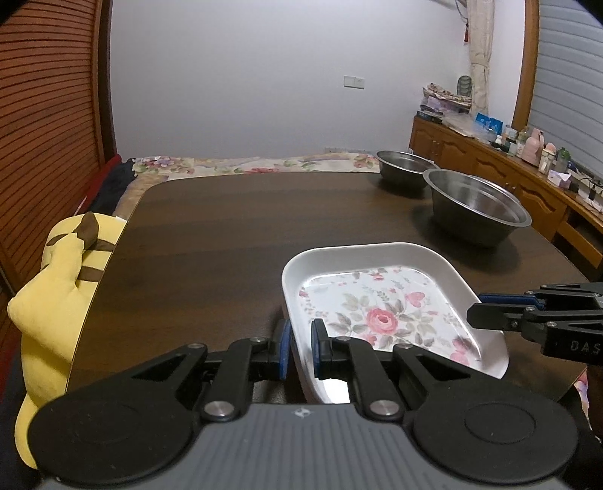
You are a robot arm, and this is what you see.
Is the camera more than 64 cm away from pixel x=207, y=60?
(1) Yes (2) No
1
From where this photo was taken, how far away is pixel x=475, y=136?
(1) 219 cm (2) 152 cm (3) 106 cm (4) 74 cm
2
Estimate the distance between the camera and pixel x=389, y=60.
(1) 174 cm (2) 120 cm
1
Measure the straight-line distance from pixel x=380, y=245 to pixel x=475, y=136.
(1) 115 cm (2) 190 cm (3) 70 cm (4) 43 cm
2
